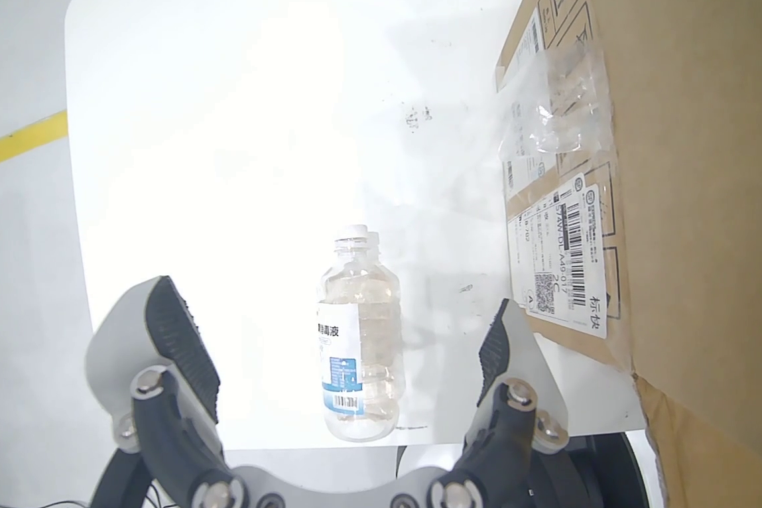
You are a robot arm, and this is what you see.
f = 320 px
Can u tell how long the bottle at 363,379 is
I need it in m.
0.178 meters
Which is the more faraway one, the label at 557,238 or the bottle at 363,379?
The bottle
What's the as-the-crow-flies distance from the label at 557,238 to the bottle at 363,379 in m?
0.167 meters
